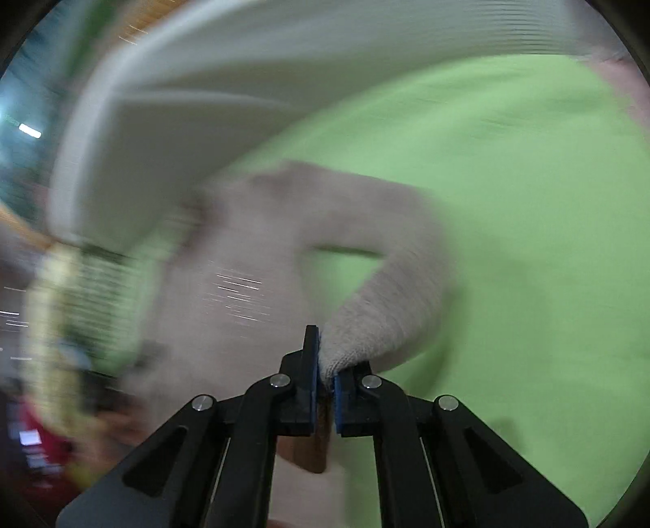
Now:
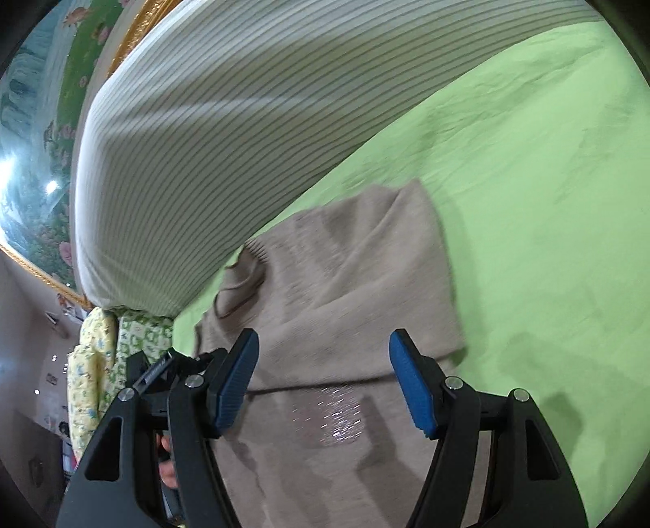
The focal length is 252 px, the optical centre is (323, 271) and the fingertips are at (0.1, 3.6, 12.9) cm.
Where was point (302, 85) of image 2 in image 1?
[274, 90]
